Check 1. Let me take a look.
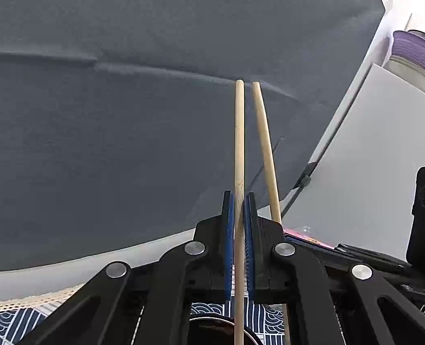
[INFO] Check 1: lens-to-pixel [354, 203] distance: 664 mm
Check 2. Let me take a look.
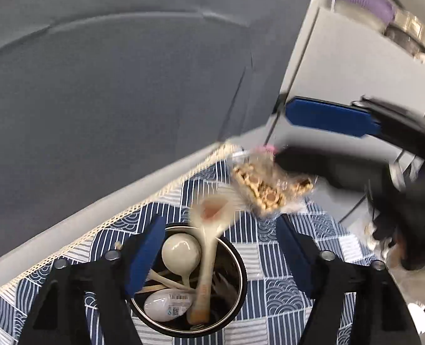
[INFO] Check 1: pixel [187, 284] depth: 70 mm
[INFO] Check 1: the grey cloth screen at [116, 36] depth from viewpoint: 182 mm
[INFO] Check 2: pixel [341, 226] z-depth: 408 mm
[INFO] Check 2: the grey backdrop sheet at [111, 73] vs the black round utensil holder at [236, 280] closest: the black round utensil holder
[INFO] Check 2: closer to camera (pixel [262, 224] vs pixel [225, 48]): pixel [225, 48]
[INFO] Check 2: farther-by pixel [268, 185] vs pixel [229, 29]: 133 mm
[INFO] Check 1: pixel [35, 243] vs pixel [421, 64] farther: pixel [421, 64]
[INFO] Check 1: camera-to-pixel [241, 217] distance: 120 mm
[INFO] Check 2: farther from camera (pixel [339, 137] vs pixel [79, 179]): pixel [339, 137]
